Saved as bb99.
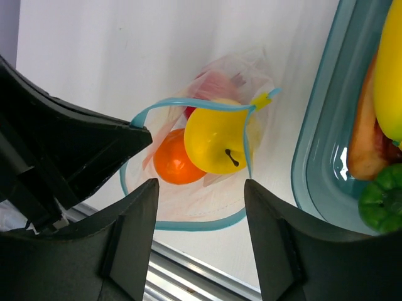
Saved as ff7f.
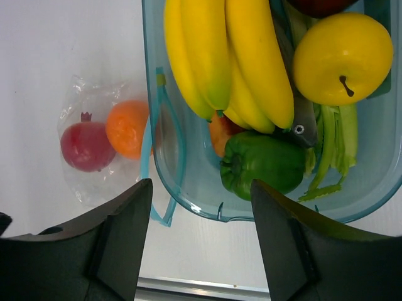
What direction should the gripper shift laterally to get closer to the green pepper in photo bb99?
right
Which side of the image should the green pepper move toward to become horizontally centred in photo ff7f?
left
